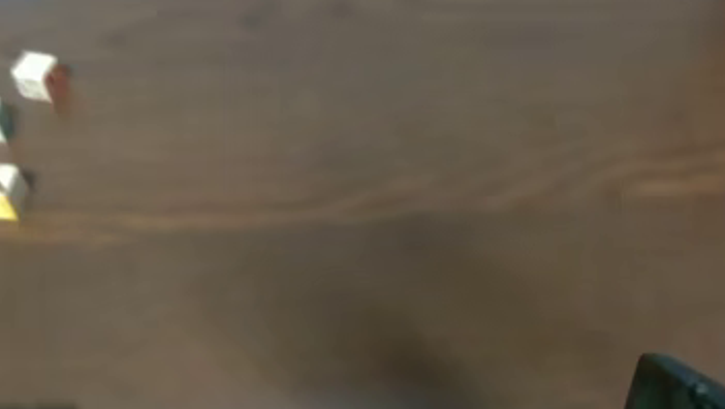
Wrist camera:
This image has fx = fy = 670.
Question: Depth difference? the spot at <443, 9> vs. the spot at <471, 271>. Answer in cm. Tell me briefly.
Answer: Looks like 18.7 centimetres.

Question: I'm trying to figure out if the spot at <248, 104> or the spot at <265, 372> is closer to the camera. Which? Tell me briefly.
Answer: The spot at <265, 372>, it seems.

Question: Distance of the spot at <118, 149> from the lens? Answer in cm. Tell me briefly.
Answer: Close to 54.0 centimetres.

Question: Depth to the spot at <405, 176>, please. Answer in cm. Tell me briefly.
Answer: 53.9 centimetres or so.

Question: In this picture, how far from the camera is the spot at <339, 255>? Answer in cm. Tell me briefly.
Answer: Around 49.2 centimetres.

